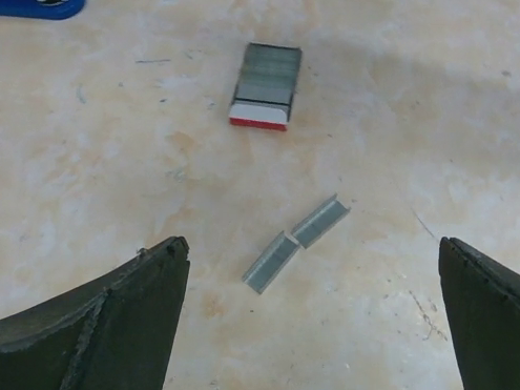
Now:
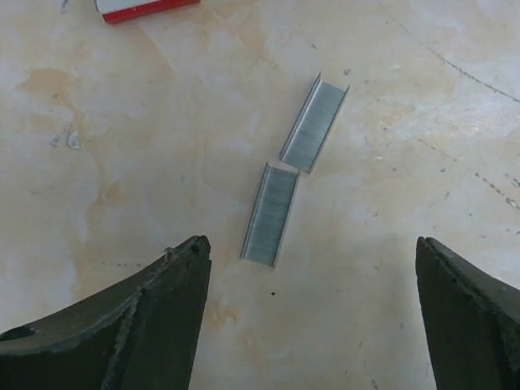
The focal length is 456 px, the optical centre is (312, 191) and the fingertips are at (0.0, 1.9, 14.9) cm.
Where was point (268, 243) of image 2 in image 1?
[261, 278]
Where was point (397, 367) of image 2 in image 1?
out of view
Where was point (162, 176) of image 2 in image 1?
[219, 215]
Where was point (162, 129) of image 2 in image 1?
[232, 190]
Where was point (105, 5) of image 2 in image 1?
[233, 113]
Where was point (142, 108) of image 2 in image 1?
[226, 174]
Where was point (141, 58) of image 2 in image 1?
[239, 148]
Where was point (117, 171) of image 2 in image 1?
[195, 203]
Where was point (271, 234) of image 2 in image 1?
[265, 274]
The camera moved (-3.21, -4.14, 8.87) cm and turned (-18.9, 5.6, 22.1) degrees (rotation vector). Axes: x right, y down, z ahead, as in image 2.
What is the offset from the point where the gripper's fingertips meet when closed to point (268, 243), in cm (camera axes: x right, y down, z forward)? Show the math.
In image 1: (261, 278)
Lens distortion: small
Without the rotation = (261, 278) rotated by (18.9, -5.6, -22.1) degrees = (225, 151)
Shift in y = 151 − 243 = -92 px
Pixels from centre = 151 − 191 = -40 px
Depth = (focal length × move down − pixels from centre × move ahead) ÷ shift = (456 × (-4.14) − (-40) × 8.87) ÷ (-92) = (-1887.84 − (-354.8)) ÷ (-92) = -1533.04 ÷ (-92) = 16.7 cm
Right of the camera = (x − centre x) × depth ÷ focal length = (268 − 312) × 16.7 ÷ 456 = -1.6 cm
Down from the camera = (y − centre y) × depth ÷ focal length = (243 − 191) × 16.7 ÷ 456 = 1.9 cm
From the fingertips = (right, down, depth) − fingertips = (-1.6, 1.9, 16.7) − (0.0, 1.9, 14.9) = (-1.6, 0.0, 1.8) cm
If I closed now, would that point be between the fingertips? maybe
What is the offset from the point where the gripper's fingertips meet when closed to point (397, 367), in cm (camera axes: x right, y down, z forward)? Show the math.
In image 1: out of view, so can't triangulate
Depth by eye ≈ 16.3 cm
Right of the camera = (x − centre x) × depth ÷ focal length = (397 − 312) × 16.3 ÷ 456 = 3.0 cm
Down from the camera = (y − centre y) × depth ÷ focal length = (367 − 191) × 16.3 ÷ 456 = 6.3 cm
From the fingertips = (right, down, depth) − fingertips = (3.0, 6.3, 16.3) − (0.0, 1.9, 14.9) = (3.0, 4.4, 1.4) cm
If I closed now, would that point be between the fingertips? no
